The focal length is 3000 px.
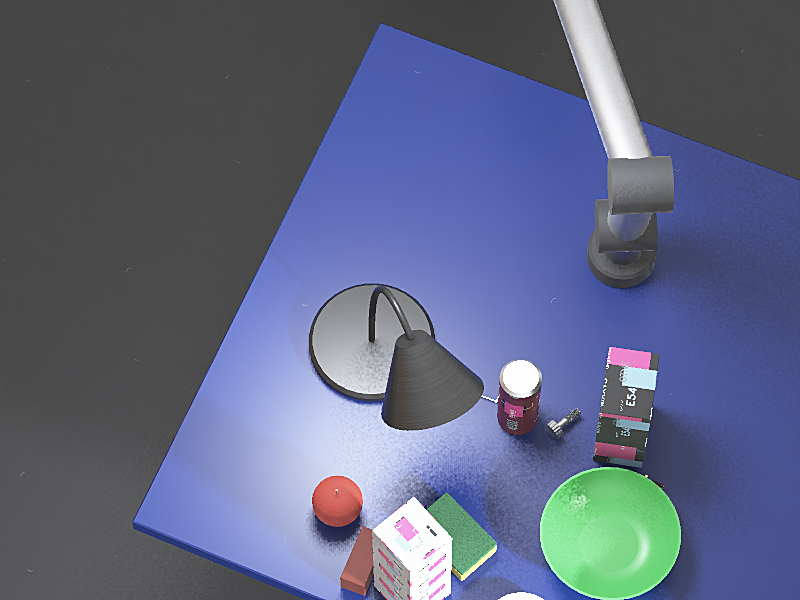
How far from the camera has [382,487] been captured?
383.1cm

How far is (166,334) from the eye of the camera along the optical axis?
15.064 ft

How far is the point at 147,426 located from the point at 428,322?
0.77m

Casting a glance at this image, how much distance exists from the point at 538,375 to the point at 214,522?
1.492 ft

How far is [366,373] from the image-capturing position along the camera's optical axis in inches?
152.61

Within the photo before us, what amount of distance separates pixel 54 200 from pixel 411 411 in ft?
4.04

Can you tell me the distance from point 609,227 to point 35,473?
110.9 cm

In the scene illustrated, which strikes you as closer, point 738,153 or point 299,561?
point 299,561

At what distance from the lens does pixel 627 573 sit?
12.390 feet

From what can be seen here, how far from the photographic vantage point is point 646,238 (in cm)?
384.2

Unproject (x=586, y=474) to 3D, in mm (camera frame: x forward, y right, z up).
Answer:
(3792, 236, -221)

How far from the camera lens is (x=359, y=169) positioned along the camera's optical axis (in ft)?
13.18

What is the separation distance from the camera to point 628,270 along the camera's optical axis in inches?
154.18

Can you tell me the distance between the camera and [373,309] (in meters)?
3.79

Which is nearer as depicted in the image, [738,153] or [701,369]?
[701,369]

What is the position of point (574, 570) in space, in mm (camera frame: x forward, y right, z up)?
(3772, 219, -340)
